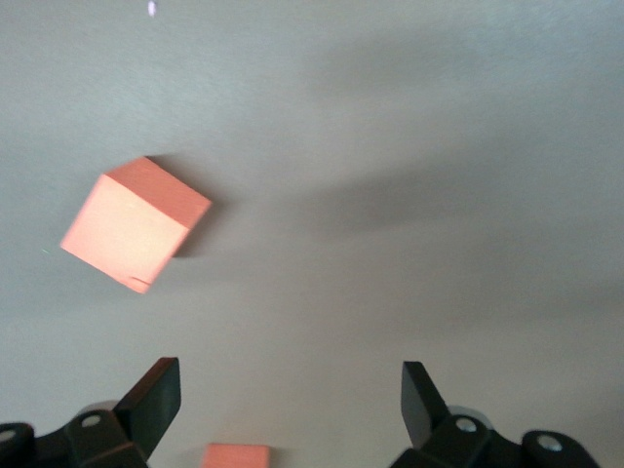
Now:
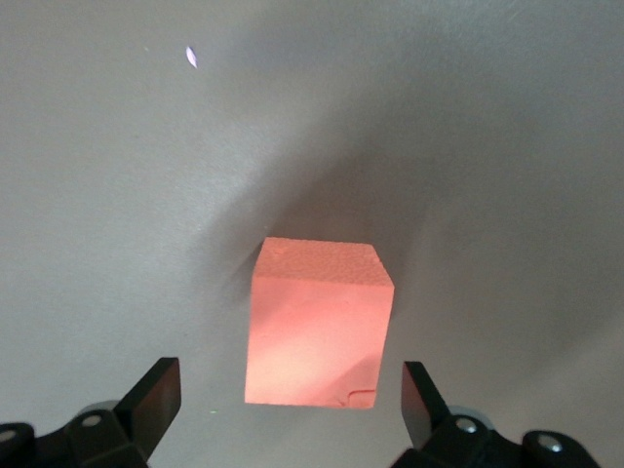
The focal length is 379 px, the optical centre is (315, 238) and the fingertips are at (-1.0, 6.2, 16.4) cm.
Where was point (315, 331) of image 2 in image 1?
[126, 228]
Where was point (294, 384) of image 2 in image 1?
[97, 253]
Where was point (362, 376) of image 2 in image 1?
[142, 271]
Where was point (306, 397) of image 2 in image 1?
[101, 264]
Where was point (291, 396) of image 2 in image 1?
[92, 258]
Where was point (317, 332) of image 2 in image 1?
[127, 229]
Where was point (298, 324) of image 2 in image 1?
[117, 217]
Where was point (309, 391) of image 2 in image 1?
[104, 262]
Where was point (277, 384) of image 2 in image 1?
[87, 247]
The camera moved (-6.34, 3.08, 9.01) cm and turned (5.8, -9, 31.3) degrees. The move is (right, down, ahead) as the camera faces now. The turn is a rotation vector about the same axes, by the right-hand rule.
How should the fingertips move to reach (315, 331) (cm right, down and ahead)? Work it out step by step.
In image 1: (126, 228)
Lens distortion: small
Corrected for the turn = (126, 228) rotated by (-5.8, 9, -31.3) degrees = (222, 344)
Parallax in x = 222 - 315 = -93 px
Pixels from centre = 222 - 315 = -93 px
Depth = (focal length * move right - pixels from centre * move ahead) / parallax = (379 * (-6.34) - (-93) * 9.01) / (-93) = (-2402.86 - (-837.93)) / (-93) = -1564.93 / (-93) = 16.8 cm
Right of the camera = (x - centre x) * depth / focal length = (315 - 315) * 16.8 / 379 = 0.0 cm
Down from the camera = (y - centre y) * depth / focal length = (331 - 238) * 16.8 / 379 = 4.1 cm
Offset = (right, down, depth) - fingertips = (0.0, 4.1, 16.8) - (-1.0, 6.2, 16.4) = (1.0, -2.1, 0.4) cm
Would the fingertips close on that exact spot? no
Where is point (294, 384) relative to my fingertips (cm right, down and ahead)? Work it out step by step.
In image 1: (97, 253)
Lens distortion: small
Corrected for the turn = (97, 253) rotated by (-5.8, 9, -31.3) degrees = (210, 379)
Parallax in x = 210 - 294 = -84 px
Pixels from centre = 210 - 315 = -105 px
Depth = (focal length * move right - pixels from centre * move ahead) / parallax = (379 * (-6.34) - (-105) * 9.01) / (-84) = (-2402.86 - (-946.05)) / (-84) = -1456.81 / (-84) = 17.3 cm
Right of the camera = (x - centre x) * depth / focal length = (294 - 315) * 17.3 / 379 = -1.0 cm
Down from the camera = (y - centre y) * depth / focal length = (384 - 238) * 17.3 / 379 = 6.7 cm
Offset = (right, down, depth) - fingertips = (-1.0, 6.7, 17.3) - (-1.0, 6.2, 16.4) = (0.0, 0.5, 0.9) cm
Would the fingertips close on that exact spot? maybe
